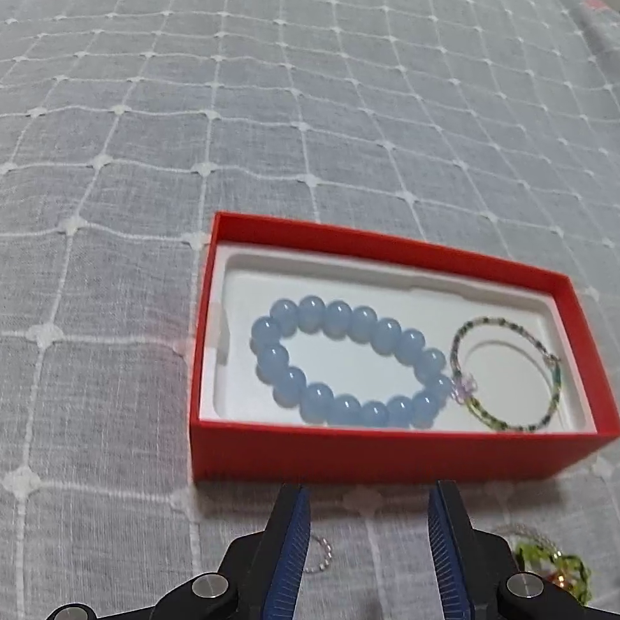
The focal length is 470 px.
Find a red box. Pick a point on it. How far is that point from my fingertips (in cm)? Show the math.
Where the fingertips would meet: at (373, 488), depth ~ 13.1 cm
Red box: at (227, 449), depth ~ 14.9 cm
Forward = object depth - fingertip depth = 14.9 - 13.1 = 1.8 cm
Right of the fingertips ~ -4.9 cm
Down from the fingertips ~ -0.7 cm
Straight-line distance = sqrt(forward**2 + right**2 + down**2) = sqrt(1.8**2 + (-4.9)**2 + (-0.7)**2) = 5.3 cm
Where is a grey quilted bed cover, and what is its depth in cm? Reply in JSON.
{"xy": [67, 104], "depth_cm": 27.1}
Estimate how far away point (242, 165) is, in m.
0.285
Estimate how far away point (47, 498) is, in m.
0.144
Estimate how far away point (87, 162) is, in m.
0.243
